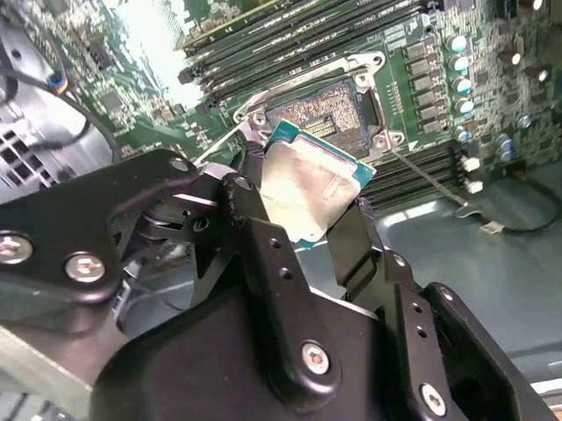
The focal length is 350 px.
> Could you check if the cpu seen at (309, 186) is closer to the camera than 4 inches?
No
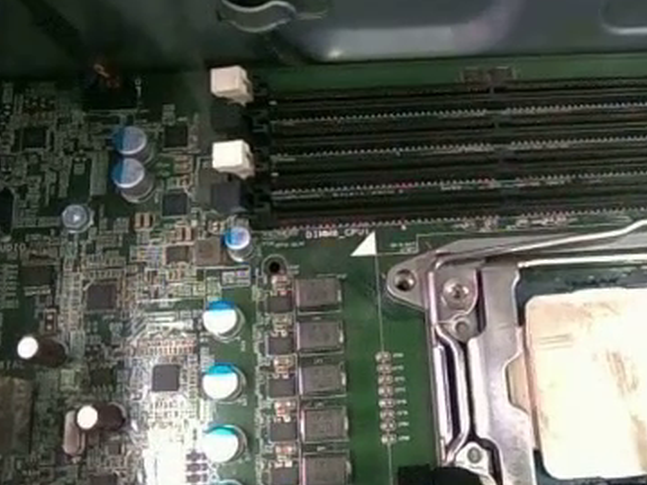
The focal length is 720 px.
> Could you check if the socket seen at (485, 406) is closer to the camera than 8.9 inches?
Yes
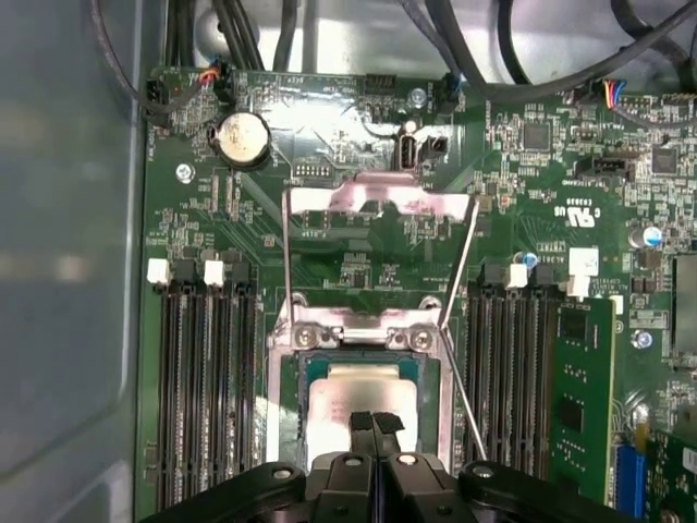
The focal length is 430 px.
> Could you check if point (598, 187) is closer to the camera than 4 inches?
No
